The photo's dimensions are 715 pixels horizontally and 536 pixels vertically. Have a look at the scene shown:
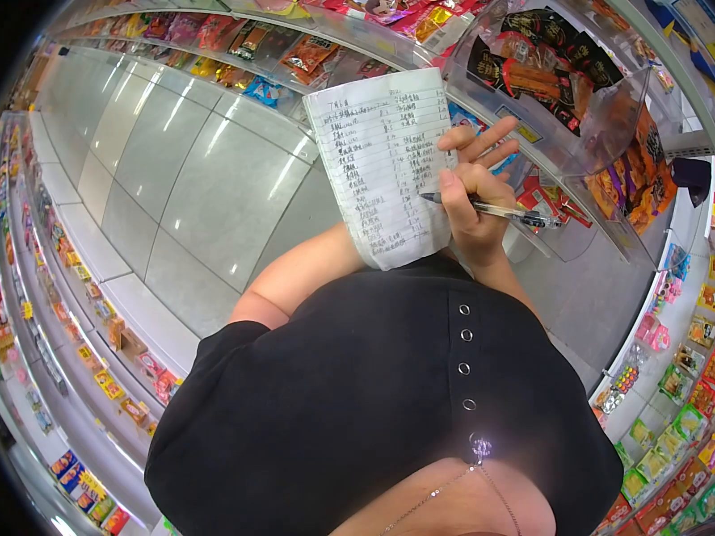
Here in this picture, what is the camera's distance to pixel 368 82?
20.4 cm

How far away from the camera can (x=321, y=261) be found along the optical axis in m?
0.305

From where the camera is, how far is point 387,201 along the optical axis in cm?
26.2

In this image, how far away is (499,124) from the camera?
217 millimetres

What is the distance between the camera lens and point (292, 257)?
0.316 meters

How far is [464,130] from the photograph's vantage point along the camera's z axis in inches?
9.24

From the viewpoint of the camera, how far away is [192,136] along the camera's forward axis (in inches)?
48.32

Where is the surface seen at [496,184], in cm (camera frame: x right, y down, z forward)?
(11.6, -7.2, 20.4)

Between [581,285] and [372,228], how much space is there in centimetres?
148.2

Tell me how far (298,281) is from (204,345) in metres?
0.127

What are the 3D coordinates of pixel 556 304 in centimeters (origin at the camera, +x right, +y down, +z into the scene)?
(106.2, 19.2, 118.6)

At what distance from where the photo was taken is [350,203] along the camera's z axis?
253mm

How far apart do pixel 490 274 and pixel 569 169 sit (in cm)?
28.0

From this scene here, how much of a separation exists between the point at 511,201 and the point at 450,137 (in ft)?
0.284

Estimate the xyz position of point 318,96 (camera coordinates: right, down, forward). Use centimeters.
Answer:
(-3.7, -14.5, 19.8)

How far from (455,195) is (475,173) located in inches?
1.04

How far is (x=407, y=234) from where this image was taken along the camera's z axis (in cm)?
27.7

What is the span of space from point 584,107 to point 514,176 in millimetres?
314
